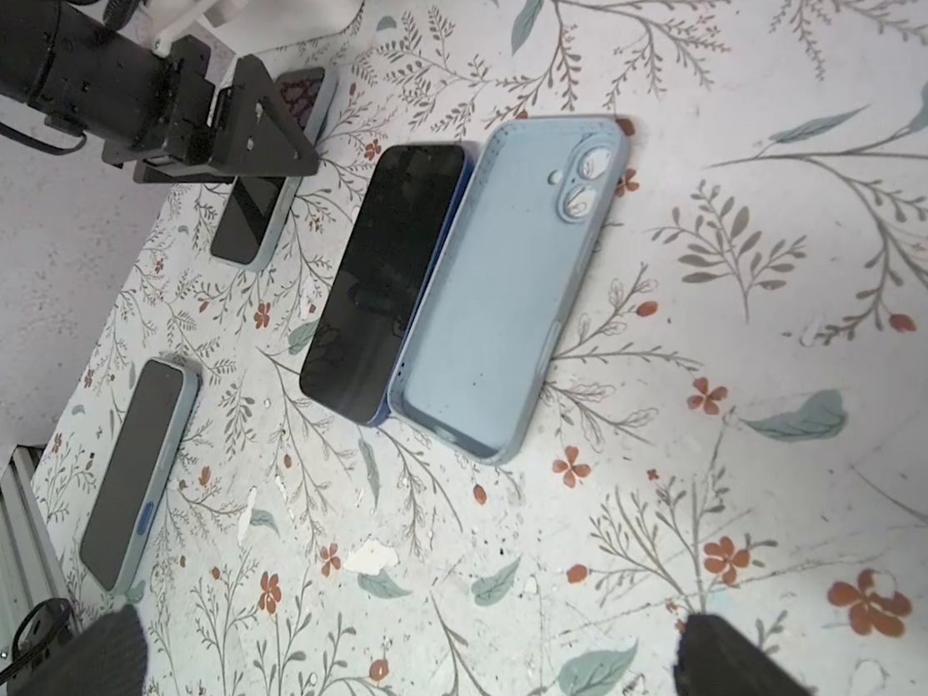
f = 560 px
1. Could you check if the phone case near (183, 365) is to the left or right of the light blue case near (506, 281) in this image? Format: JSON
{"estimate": "left"}
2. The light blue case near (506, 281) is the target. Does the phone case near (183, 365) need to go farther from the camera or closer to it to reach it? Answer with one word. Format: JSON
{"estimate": "closer"}
